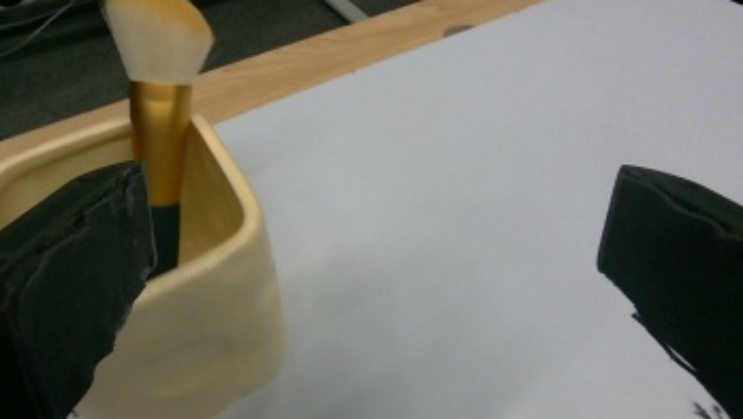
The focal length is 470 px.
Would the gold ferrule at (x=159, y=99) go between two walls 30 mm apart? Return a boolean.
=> True
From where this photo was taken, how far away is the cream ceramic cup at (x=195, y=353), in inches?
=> 6.1 in
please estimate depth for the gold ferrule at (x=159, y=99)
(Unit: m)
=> 0.164 m
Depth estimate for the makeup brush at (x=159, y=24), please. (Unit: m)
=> 0.154 m
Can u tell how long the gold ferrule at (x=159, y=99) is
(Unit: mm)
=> 44 mm
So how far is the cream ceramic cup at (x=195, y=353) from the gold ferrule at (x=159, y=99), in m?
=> 0.088 m
